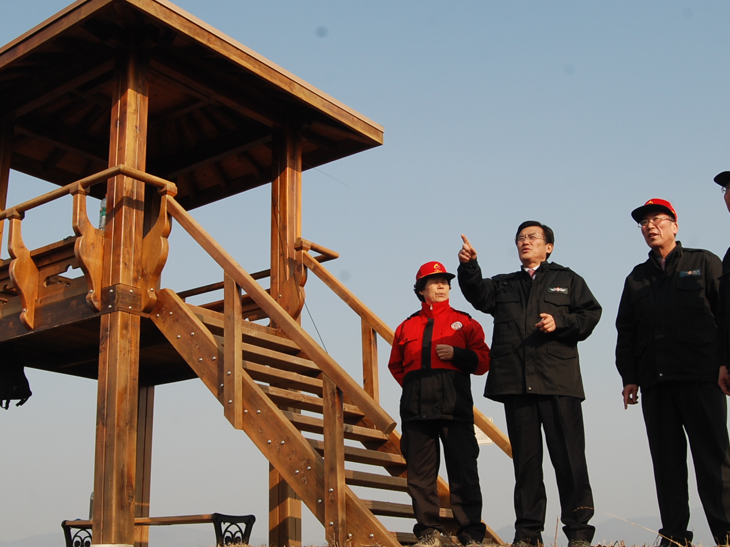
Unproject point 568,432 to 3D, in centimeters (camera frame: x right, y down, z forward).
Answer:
(120, 93, 549)

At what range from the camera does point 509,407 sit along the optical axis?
5.69 meters

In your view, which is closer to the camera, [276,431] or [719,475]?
[719,475]

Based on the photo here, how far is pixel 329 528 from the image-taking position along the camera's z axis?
6.37m

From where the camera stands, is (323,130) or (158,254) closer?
(158,254)

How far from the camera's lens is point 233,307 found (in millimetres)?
7718

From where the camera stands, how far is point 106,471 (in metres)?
7.88

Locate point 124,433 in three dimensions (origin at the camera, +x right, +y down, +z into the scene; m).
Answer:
(-2.05, 1.37, 8.01)

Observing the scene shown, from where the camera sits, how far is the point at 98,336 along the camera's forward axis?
9449 mm

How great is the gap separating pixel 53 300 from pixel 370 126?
398 centimetres

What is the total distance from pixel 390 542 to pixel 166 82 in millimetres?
5441

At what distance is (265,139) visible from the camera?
1079 cm

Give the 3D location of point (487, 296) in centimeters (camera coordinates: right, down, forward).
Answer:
(80, 15, 609)

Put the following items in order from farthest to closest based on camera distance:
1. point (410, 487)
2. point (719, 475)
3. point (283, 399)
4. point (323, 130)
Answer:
1. point (323, 130)
2. point (283, 399)
3. point (410, 487)
4. point (719, 475)

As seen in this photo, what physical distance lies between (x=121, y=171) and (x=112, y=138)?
1.70 ft

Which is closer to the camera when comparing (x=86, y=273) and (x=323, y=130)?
(x=86, y=273)

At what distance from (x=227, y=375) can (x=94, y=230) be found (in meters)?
2.13

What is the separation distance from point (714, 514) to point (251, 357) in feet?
14.8

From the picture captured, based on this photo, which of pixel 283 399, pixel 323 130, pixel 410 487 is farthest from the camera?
pixel 323 130

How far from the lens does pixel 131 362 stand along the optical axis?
822cm

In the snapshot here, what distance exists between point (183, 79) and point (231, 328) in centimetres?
315

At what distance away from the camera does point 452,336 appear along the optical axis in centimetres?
633

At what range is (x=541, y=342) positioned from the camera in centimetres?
566
